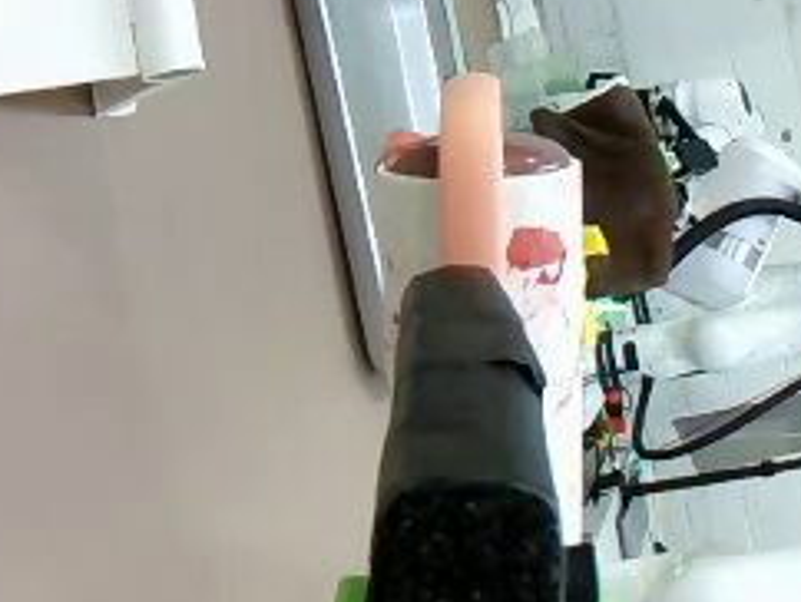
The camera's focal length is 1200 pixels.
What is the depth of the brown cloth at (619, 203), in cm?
95.0
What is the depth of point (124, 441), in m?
0.545
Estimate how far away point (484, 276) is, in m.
0.189
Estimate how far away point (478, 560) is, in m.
0.123
